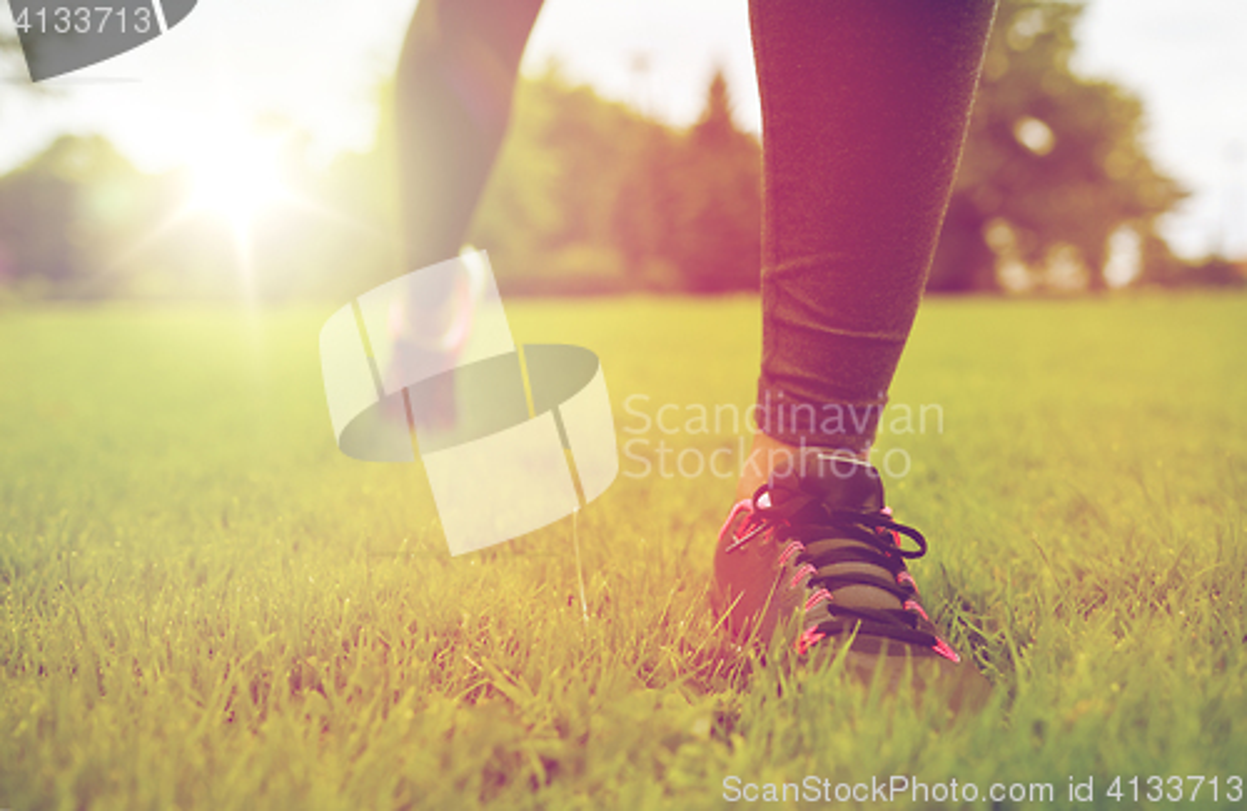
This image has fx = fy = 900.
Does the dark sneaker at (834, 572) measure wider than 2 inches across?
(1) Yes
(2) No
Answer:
(1)
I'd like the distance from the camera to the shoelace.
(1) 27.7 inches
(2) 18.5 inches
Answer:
(2)
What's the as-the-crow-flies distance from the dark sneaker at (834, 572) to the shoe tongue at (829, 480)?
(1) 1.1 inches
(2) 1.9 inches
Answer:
(2)
